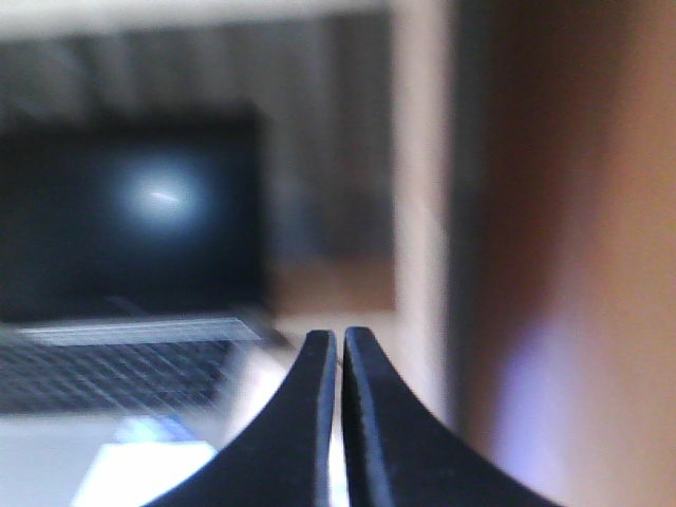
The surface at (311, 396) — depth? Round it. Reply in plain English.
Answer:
Looks like 9 cm.
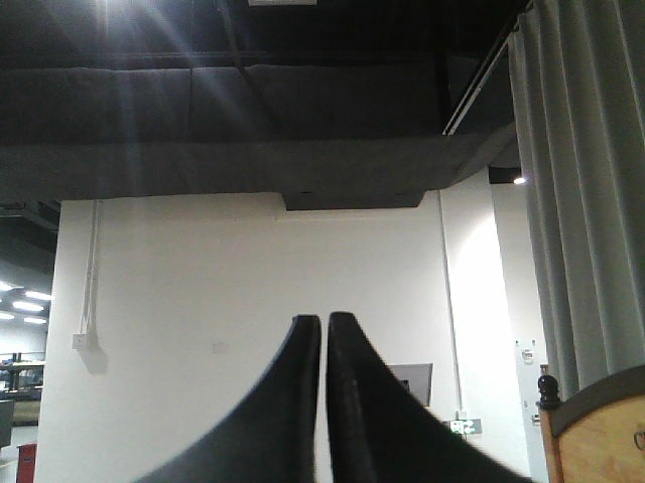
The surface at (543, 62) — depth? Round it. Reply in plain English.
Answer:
Looks like 173 cm.
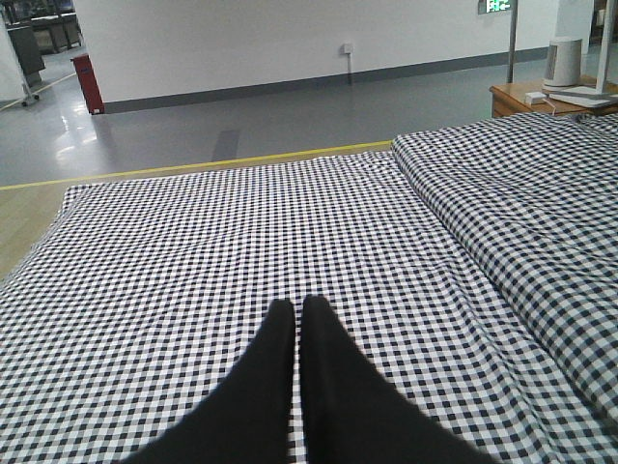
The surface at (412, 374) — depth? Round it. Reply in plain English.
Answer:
Looks like 68 cm.
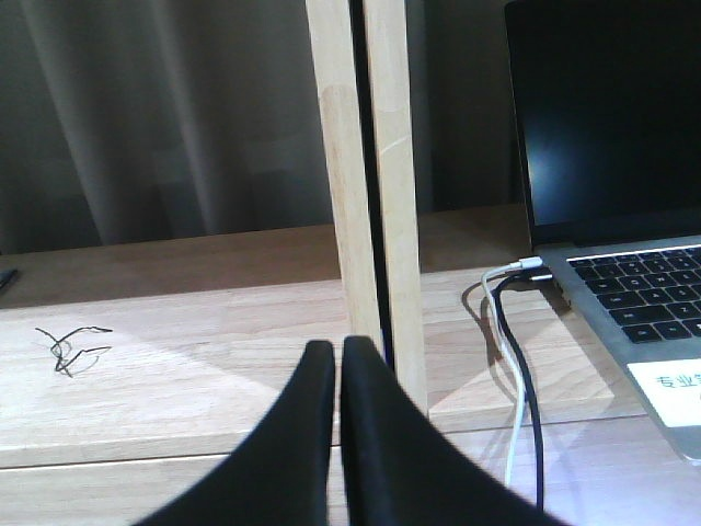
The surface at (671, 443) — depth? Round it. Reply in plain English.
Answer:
Looks like 29 cm.
